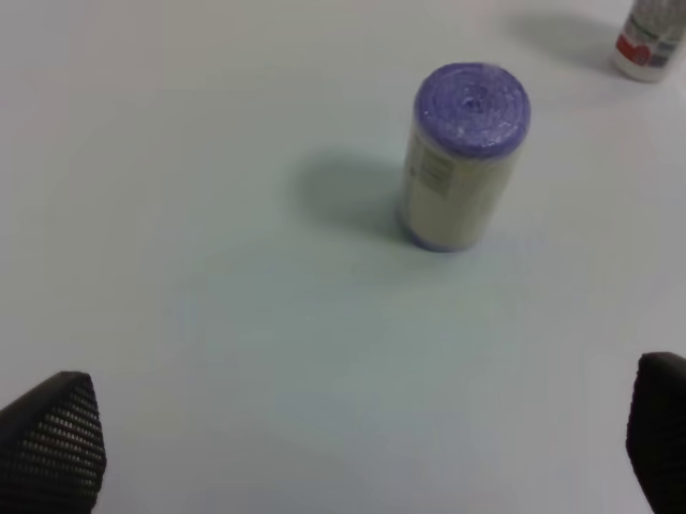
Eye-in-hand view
relative position of the purple lid seen at (473, 107) wrt fingertips in gripper coords
Report lengths in millimetres.
Answer: The move is 68 millimetres to the right, 7 millimetres up and 255 millimetres forward.
